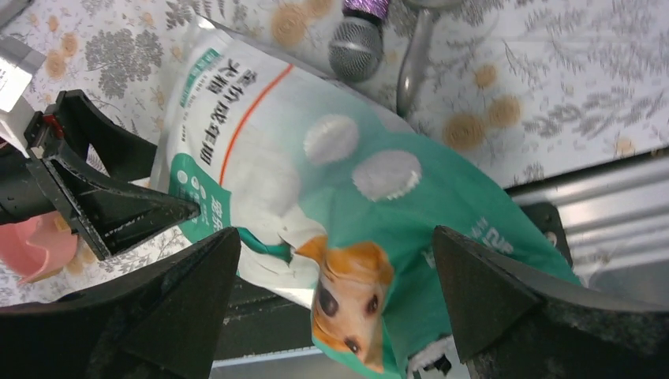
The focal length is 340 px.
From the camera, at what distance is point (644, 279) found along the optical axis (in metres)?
0.313

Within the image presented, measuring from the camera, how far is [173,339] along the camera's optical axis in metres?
0.091

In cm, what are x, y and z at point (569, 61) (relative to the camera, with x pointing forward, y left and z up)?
(30.3, -20.8, 11.9)

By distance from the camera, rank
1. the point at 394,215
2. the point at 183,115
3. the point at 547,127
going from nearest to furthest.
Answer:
the point at 394,215 < the point at 183,115 < the point at 547,127

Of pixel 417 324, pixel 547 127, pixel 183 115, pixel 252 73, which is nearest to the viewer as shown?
pixel 417 324

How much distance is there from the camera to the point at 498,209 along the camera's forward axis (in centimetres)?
21.6

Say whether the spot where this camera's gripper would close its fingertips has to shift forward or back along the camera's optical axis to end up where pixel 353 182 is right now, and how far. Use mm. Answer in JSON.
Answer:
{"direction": "forward", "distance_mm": 69}

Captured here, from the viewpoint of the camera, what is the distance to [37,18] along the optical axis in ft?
1.568

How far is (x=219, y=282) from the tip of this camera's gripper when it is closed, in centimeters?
5.1

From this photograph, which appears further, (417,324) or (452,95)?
(452,95)

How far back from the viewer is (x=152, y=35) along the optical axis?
42.7 centimetres

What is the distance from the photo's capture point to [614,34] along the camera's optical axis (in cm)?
29.1

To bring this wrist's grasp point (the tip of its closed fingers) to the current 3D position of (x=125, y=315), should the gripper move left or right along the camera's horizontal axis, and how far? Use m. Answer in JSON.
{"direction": "left", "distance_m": 0.044}

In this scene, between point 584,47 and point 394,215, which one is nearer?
point 394,215

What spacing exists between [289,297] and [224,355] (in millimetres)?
218

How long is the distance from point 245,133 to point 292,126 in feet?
0.128

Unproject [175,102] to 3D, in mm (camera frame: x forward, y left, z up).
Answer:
(308, 147, 83)

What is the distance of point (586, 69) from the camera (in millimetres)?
301

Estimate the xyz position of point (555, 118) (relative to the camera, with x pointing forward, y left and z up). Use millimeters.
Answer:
(314, -202, 69)

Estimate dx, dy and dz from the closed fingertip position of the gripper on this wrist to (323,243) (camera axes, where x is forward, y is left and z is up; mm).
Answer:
(103, 9, -19)

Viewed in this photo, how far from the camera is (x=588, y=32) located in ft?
0.970

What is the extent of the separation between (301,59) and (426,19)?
0.139m

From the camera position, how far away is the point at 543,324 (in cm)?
7.0

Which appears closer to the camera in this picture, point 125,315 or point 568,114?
point 125,315

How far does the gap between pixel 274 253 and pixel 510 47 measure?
28.3cm

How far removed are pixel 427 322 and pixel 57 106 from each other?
1.126 ft
